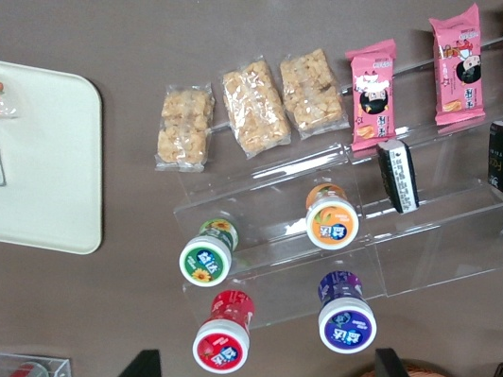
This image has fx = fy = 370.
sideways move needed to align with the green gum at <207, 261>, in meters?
0.09 m left
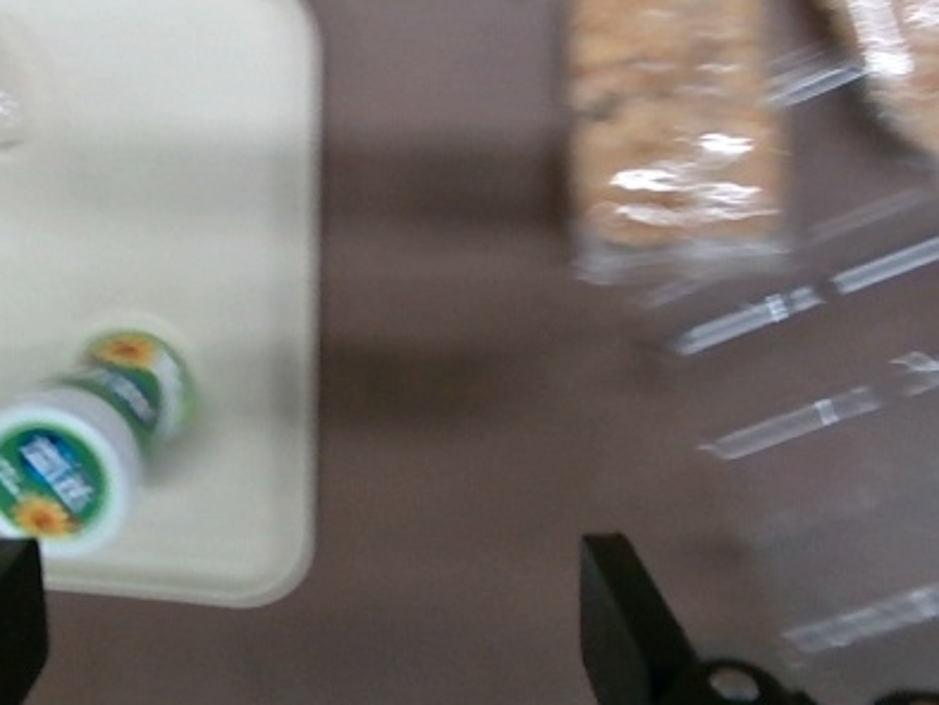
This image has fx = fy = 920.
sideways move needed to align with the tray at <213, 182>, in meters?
0.06 m left
